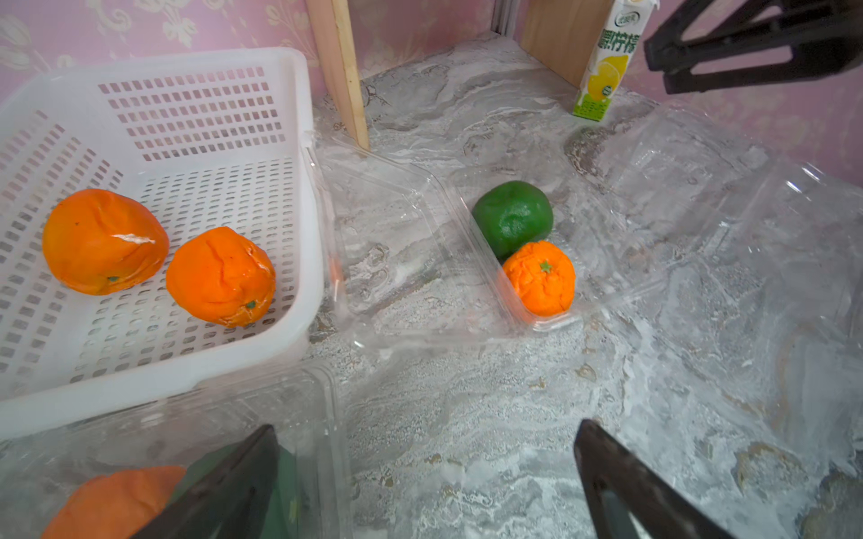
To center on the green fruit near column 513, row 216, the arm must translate right.
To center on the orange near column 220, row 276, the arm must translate left.
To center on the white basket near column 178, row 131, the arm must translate left.
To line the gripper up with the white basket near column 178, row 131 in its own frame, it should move 29.4 cm to the left and 5.8 cm up.
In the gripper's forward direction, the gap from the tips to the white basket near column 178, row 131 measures 32.2 cm.
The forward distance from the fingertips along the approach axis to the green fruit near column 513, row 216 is 19.0 cm.
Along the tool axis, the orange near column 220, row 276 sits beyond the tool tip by 12.9 cm.
